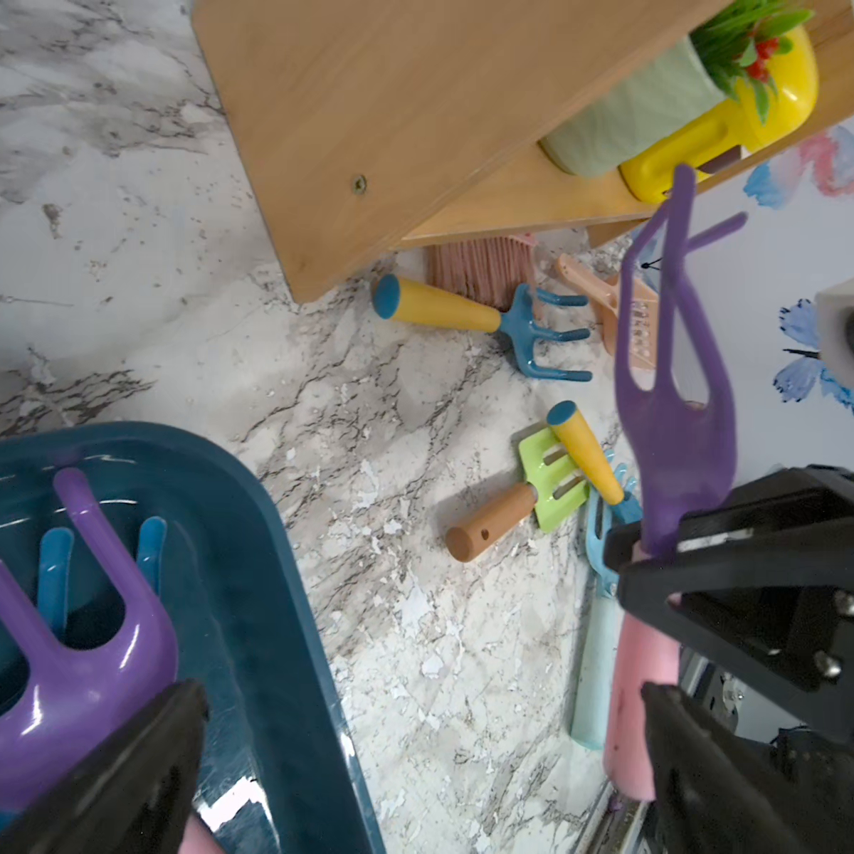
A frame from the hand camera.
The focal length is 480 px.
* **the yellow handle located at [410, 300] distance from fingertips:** 234 mm
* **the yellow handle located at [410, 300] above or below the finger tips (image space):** above
